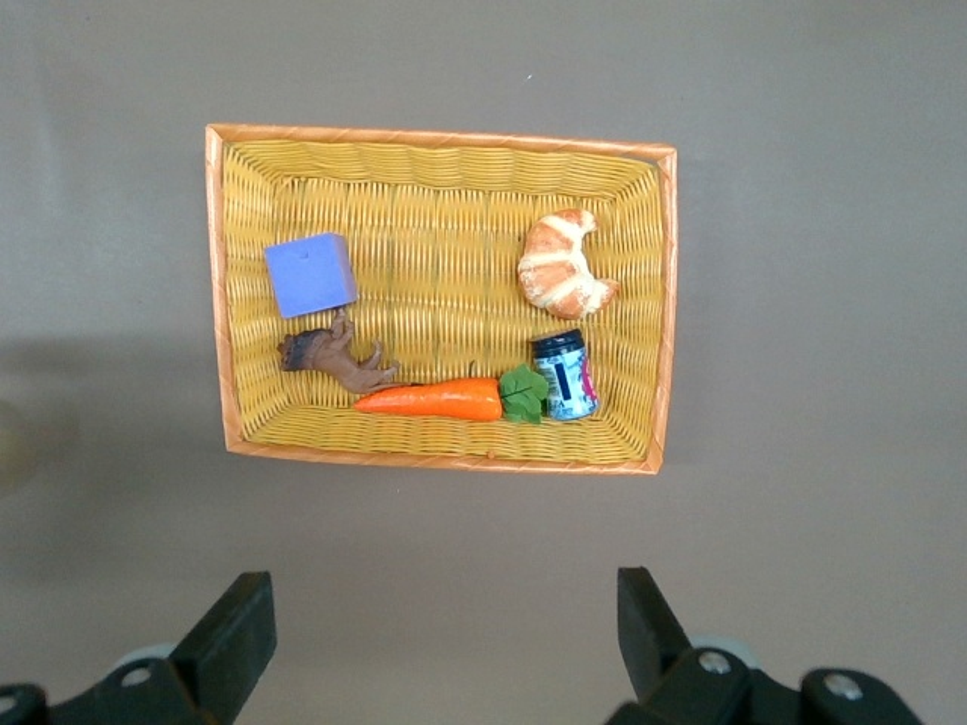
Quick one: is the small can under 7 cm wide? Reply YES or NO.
YES.
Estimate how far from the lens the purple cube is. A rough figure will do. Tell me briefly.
Roughly 50 cm from the viewpoint.
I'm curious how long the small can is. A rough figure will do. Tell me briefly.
Maybe 8 cm.
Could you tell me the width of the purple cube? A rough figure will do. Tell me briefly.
7 cm
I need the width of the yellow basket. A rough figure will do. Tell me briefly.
My estimate is 39 cm.
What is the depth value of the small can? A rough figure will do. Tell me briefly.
52 cm.
